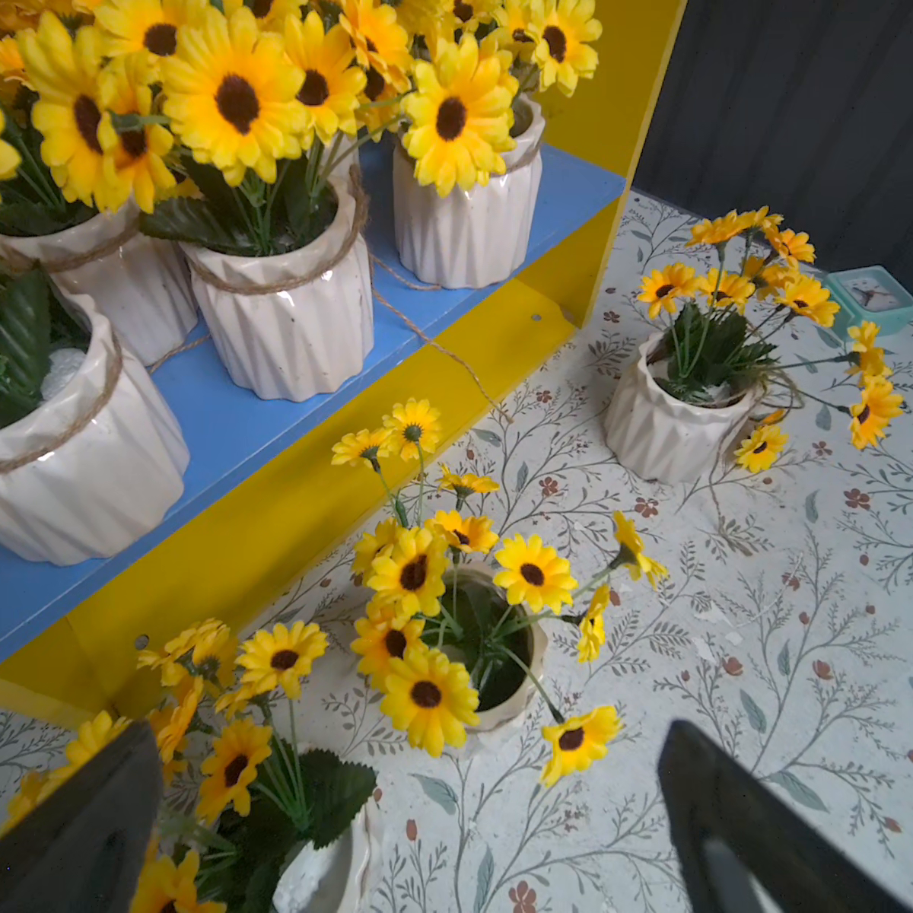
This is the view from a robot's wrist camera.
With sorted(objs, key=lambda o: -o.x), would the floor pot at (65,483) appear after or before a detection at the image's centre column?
after

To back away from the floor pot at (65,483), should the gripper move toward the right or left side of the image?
right

